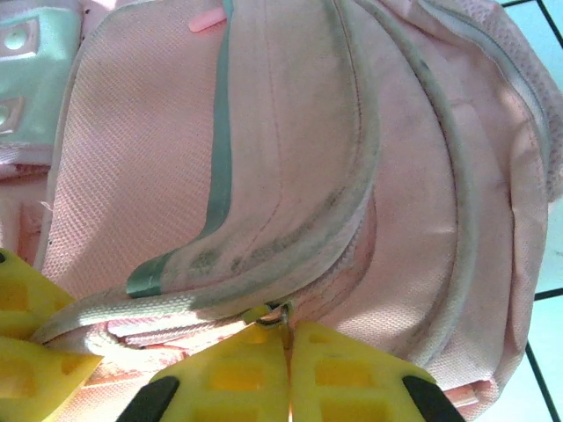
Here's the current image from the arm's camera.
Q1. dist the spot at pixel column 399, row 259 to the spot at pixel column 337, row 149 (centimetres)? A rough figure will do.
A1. 5 cm

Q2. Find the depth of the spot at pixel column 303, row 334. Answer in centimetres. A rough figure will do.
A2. 8 cm

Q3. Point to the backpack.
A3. column 290, row 114

